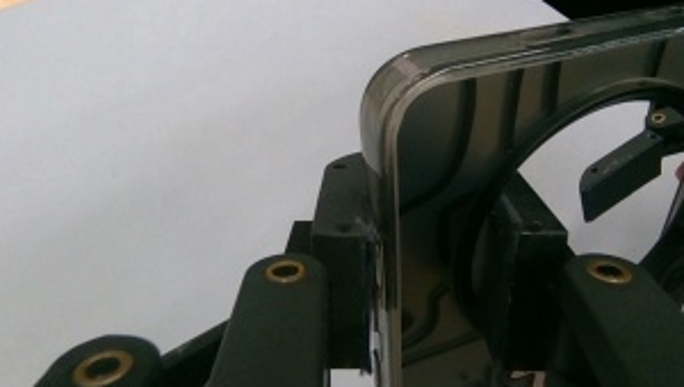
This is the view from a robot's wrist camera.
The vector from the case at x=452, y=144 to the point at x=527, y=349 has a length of 1.5 in.
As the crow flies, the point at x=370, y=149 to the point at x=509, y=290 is 1.1 in.
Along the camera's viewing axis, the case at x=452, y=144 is 2.4 in out.
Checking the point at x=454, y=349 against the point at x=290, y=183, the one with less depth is the point at x=454, y=349.
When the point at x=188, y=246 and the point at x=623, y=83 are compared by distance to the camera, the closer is the point at x=623, y=83.
